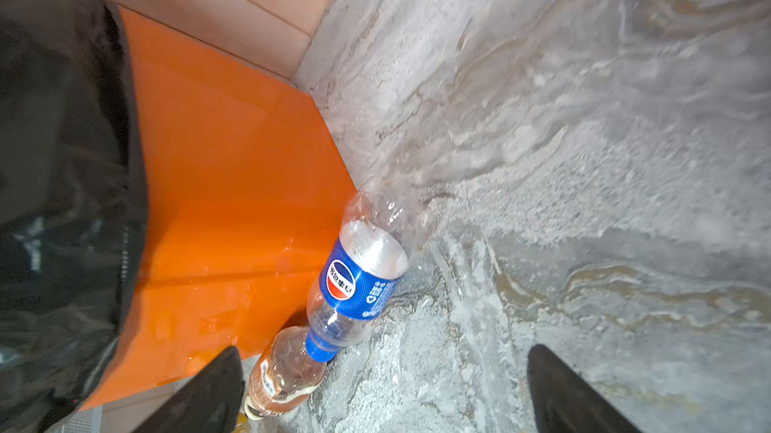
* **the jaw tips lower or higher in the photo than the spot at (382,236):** lower
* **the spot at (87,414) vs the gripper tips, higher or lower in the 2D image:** lower
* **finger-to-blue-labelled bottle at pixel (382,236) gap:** 11.0 centimetres
